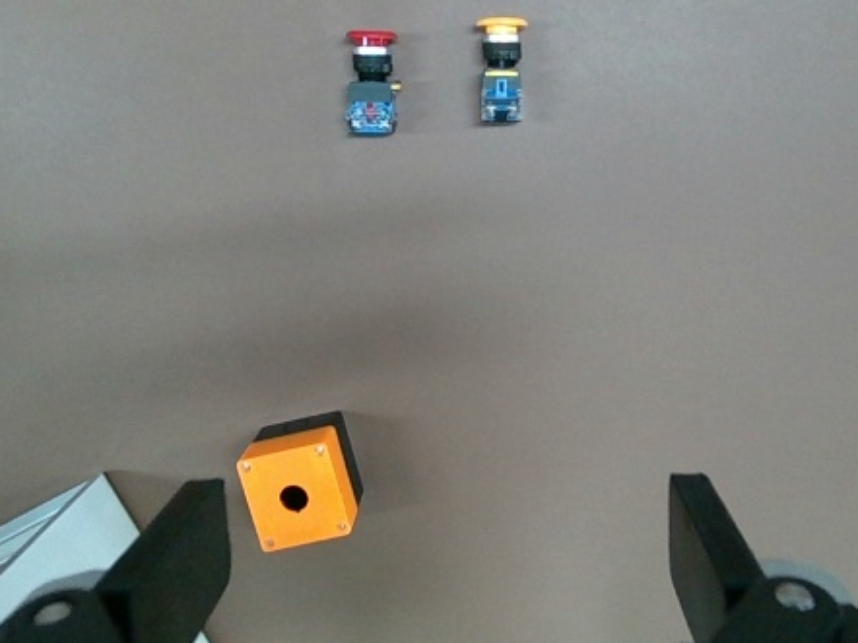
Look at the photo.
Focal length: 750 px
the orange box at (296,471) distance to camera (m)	0.58
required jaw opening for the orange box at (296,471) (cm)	9
